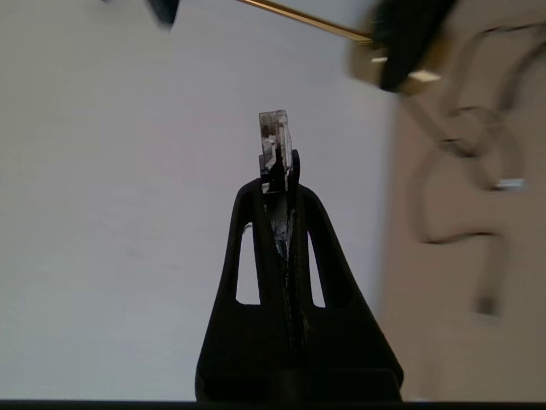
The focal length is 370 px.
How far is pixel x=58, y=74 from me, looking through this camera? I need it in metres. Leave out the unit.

0.418

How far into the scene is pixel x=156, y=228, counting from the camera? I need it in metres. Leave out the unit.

0.456

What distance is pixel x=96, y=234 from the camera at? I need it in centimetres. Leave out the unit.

43.0

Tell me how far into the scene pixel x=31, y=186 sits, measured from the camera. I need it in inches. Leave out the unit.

15.9

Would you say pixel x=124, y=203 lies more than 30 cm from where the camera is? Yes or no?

yes

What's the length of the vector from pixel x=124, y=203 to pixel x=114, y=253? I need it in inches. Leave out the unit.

2.4

